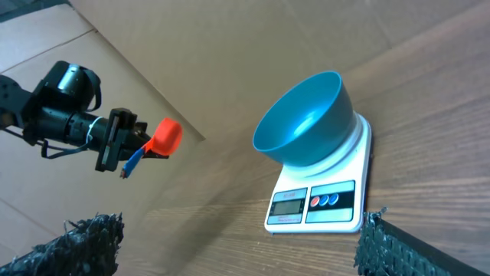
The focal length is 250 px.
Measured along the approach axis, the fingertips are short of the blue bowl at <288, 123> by 35.5 cm.
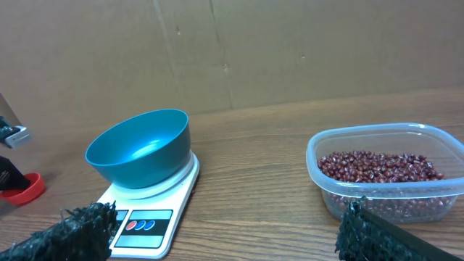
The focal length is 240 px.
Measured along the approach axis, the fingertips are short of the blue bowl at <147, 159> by 19.8 cm.
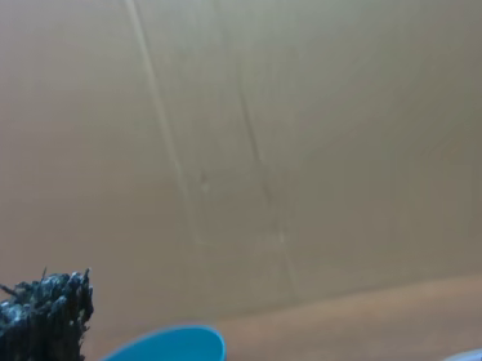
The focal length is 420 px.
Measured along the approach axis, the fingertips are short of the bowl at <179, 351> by 25.1 cm.
